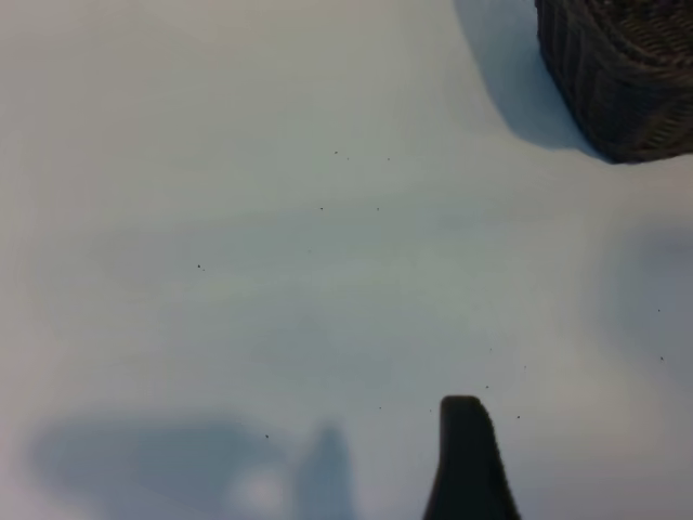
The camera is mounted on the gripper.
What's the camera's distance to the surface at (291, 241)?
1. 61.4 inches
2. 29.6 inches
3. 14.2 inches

3

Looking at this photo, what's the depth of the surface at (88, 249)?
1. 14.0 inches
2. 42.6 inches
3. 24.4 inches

1

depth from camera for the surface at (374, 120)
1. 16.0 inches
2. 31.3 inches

1

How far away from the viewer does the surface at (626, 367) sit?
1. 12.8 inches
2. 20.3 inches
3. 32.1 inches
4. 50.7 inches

1

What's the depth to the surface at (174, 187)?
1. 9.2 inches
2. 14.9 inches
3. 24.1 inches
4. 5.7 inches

2

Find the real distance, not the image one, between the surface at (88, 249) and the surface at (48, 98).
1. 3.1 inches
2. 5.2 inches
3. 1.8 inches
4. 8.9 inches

2

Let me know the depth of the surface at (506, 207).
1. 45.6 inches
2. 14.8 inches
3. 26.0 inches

2

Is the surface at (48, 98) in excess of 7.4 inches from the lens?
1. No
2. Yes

2

